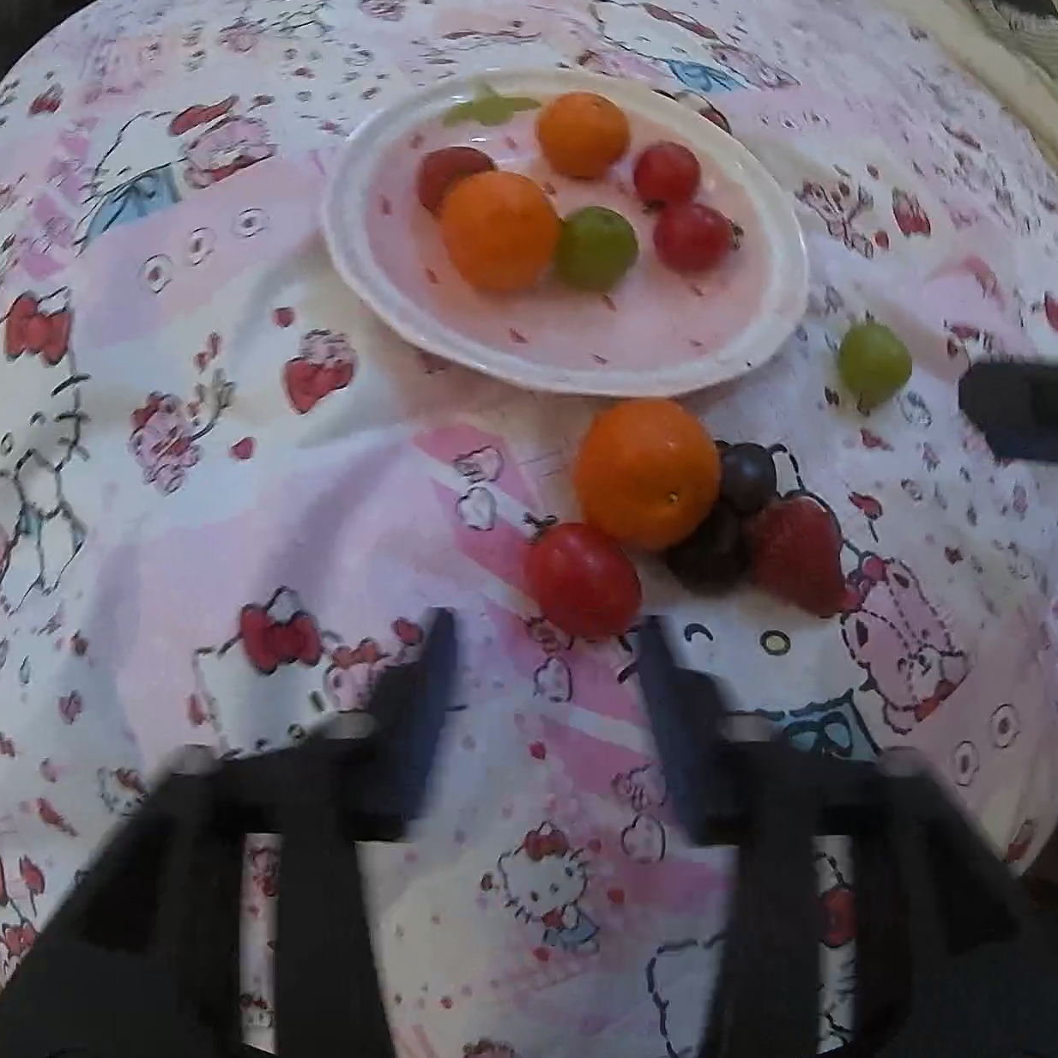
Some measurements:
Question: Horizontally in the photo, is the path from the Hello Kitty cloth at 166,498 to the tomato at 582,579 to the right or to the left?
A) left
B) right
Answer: B

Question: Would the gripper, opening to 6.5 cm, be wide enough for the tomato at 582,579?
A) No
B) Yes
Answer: B

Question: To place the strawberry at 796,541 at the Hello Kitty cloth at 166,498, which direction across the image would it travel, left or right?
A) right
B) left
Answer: B

